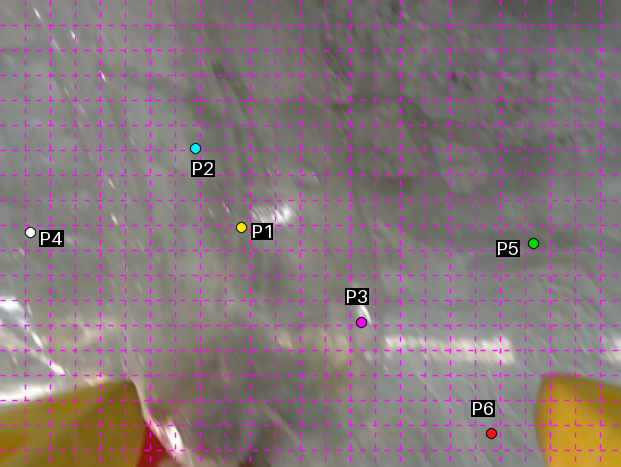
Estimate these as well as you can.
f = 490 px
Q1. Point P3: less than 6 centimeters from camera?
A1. no

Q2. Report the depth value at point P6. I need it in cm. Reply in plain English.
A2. Somewhere near 14.1 centimeters.

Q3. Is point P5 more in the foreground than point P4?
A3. yes

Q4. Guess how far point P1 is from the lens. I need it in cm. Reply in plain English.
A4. Point P1 sits about 14.8 centimeters away.

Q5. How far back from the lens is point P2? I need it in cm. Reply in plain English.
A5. It's roughly 14.6 centimeters from the lens.

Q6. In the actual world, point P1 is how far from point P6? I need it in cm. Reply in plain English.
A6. Around 9.5 centimeters, point to point.

